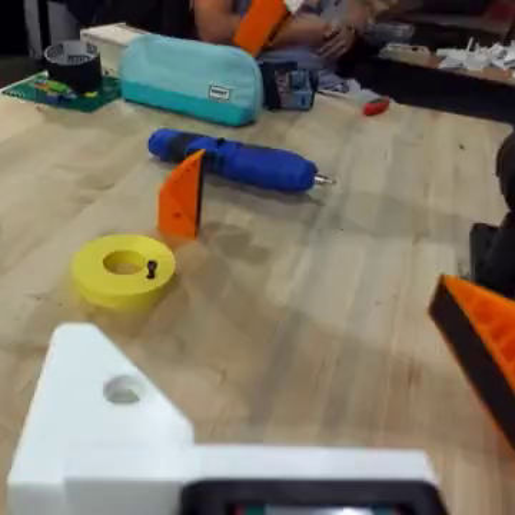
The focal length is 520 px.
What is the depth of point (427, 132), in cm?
79.4
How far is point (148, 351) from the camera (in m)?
0.390
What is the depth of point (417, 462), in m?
0.101
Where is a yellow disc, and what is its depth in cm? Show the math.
Position in the image: (123, 266)
Opposite edges: (72, 272), (173, 272)
Size in pixels = 173 - 72 = 101 px
True size ≈ 8.5 cm
Depth = focal length * true size / size in pixels = 520 * 8.5 / 101 = 43.8 cm
